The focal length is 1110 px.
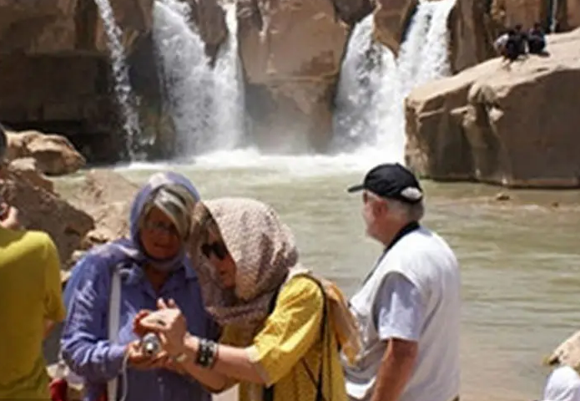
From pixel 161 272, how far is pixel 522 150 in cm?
1736

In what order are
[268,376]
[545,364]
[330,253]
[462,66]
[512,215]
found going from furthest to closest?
[462,66]
[512,215]
[330,253]
[545,364]
[268,376]

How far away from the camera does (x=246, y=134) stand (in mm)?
29554

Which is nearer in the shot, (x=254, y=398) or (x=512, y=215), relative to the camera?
(x=254, y=398)

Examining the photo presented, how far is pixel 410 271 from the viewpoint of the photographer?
119 inches

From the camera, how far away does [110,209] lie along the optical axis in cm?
872

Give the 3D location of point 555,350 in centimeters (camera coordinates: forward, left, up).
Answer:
(921, -219, -124)

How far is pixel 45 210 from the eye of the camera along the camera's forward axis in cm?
694

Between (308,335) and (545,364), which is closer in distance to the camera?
(308,335)

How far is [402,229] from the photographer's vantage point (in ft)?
10.4

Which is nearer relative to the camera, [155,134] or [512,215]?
[512,215]

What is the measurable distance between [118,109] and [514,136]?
11584mm

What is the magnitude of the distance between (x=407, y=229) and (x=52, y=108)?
2504 centimetres

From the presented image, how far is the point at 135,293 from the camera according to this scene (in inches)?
112

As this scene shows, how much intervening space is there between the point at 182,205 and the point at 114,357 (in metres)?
0.41

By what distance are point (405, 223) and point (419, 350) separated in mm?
361

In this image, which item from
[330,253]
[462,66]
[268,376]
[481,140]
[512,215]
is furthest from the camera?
[462,66]

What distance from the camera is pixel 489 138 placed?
2015 centimetres

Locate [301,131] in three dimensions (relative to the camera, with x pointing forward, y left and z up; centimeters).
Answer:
(2920, -30, 181)

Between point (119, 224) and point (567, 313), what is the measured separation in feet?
16.0

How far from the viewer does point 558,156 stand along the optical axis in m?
19.6

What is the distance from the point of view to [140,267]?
9.33 feet

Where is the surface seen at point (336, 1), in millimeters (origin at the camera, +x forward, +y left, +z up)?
(28350, -1183, 5063)
